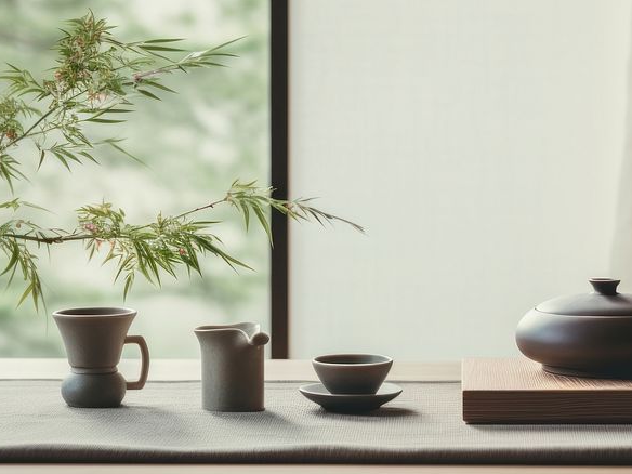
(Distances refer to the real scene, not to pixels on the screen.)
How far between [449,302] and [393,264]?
175mm

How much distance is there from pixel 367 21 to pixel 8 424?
1525 millimetres

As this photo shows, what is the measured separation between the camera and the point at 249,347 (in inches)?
49.3

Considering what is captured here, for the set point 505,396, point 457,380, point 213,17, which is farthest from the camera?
point 213,17

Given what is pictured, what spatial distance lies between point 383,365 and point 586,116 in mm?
1346

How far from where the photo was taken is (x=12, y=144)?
4.42 feet

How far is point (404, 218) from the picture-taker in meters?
2.41

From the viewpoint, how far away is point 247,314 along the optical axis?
466cm

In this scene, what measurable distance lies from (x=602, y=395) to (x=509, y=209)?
4.30ft

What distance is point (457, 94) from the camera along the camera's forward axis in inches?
93.9

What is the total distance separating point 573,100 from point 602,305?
127 centimetres

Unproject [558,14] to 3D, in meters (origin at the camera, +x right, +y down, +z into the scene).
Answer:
(0.61, -0.56, 2.36)

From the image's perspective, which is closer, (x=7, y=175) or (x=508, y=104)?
(x=7, y=175)

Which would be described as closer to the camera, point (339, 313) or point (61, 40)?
point (61, 40)

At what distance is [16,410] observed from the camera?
1268mm

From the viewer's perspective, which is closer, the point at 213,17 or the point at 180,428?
the point at 180,428

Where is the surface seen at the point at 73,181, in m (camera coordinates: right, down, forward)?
(-1.15, -0.27, 4.56)

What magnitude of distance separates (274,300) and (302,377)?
0.98 m

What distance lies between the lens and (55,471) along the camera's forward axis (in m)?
1.00

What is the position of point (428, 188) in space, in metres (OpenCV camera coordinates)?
(0.28, -0.12, 2.40)

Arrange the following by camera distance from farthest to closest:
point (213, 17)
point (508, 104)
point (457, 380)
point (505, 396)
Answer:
point (213, 17), point (508, 104), point (457, 380), point (505, 396)

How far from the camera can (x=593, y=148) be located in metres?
2.39

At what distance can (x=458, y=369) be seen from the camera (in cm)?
157
